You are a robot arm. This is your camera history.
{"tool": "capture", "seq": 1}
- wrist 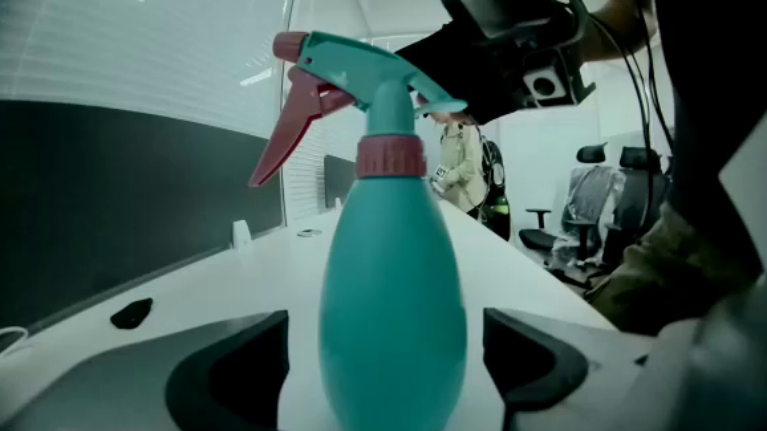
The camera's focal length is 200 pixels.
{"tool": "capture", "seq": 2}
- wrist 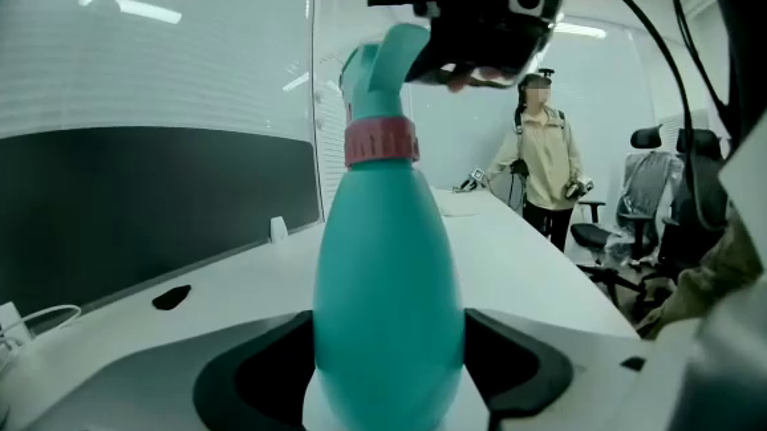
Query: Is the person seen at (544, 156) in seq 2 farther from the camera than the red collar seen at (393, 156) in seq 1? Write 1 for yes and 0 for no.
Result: 1
